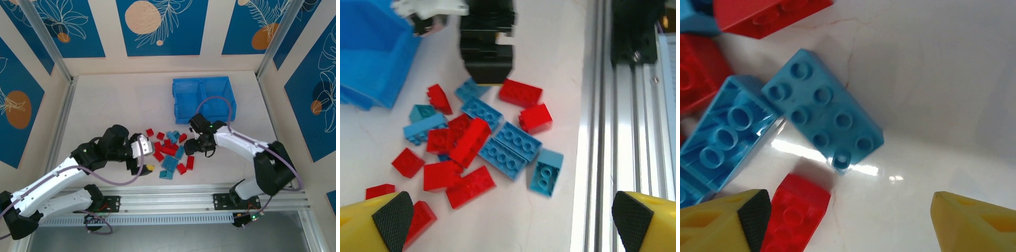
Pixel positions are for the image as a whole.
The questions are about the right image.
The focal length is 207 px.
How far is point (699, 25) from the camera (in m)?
0.103
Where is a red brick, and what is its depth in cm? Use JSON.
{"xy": [796, 210], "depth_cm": 12.3}
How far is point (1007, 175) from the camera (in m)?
0.125
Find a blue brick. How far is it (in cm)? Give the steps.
Location: (821, 113)
Edges: (782, 67), (868, 155)
Apparent size = sqrt((868 - 782)^2 + (155 - 67)^2) = 123 px
Actual size ≈ 6.2 cm
Distance from the camera = focal length * actual size / apparent size = 207 * 6.2 / 123 = 10.4 cm
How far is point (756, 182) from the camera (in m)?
0.146
